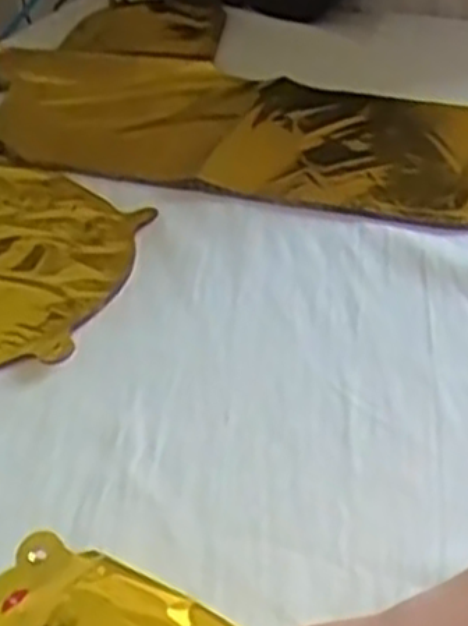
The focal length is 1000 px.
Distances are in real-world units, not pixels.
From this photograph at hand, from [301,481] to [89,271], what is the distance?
17.2 centimetres

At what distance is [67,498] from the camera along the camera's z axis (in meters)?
0.387

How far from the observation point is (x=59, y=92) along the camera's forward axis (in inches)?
25.45

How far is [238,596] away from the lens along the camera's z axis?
1.123 feet

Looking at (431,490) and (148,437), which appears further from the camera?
(148,437)

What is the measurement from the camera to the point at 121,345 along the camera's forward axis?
45.3cm

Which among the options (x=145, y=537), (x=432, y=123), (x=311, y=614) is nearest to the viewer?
(x=311, y=614)

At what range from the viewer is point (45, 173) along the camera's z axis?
0.568 m

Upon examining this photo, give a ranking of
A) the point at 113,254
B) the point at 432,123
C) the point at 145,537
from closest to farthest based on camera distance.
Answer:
the point at 145,537 → the point at 113,254 → the point at 432,123

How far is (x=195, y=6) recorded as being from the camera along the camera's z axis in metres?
0.762

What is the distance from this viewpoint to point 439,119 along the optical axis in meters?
0.565

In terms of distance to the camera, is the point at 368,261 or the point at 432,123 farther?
the point at 432,123

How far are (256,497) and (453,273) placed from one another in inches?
5.87

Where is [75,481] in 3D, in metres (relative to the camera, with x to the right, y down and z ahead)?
(-0.060, 0.064, 0.392)

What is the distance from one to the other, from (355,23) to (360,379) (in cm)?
35.9

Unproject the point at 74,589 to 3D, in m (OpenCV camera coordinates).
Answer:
(-0.052, 0.090, 0.340)

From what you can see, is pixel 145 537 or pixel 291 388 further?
pixel 291 388

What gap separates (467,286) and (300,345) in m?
0.082

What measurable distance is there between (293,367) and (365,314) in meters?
0.045

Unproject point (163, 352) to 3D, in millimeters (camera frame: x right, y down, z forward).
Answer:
(-31, 17, 446)

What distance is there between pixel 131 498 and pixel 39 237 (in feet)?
0.623

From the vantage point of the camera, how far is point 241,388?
1.373 ft

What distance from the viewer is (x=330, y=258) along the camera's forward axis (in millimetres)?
479
